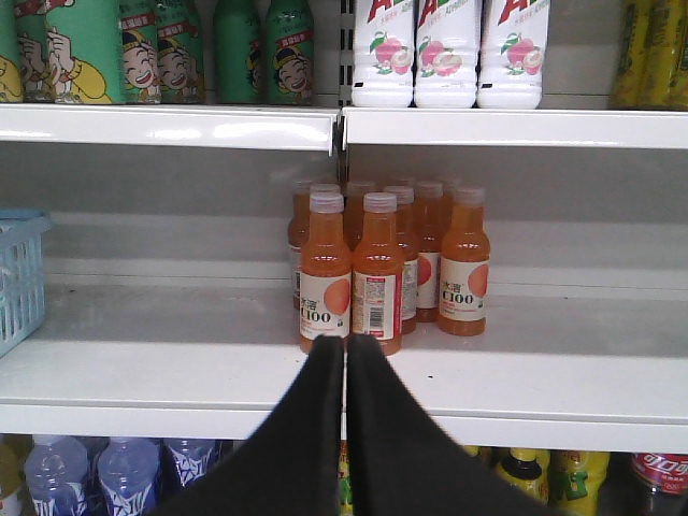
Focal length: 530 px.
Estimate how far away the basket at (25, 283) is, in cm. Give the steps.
Physical span ≈ 16.6 cm
Edges: (25, 210), (25, 338)
Apparent span = 338 − 210 = 128 px
Distance = focal length × physical span / apparent span = 530 × 16.6 / 128 = 68.7 cm
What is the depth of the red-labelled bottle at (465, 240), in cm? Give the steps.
Physical span ≈ 19.5 cm
Edges: (460, 334), (469, 187)
Apparent span = √((469 − 460)² + (334 − 187)²) = 147 px
Distance = focal length × physical span / apparent span = 530 × 19.5 / 147 = 70.3 cm
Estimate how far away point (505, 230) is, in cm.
84.1
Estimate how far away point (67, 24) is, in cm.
47.7
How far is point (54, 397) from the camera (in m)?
0.56
